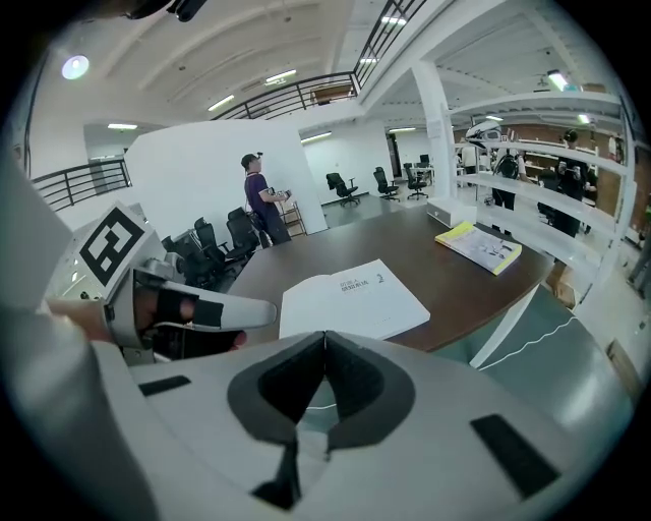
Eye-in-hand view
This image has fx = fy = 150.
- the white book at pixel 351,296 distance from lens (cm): 40.0
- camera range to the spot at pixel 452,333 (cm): 23.5
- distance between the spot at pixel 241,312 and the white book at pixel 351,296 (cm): 32.6
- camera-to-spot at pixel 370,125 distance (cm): 381.4
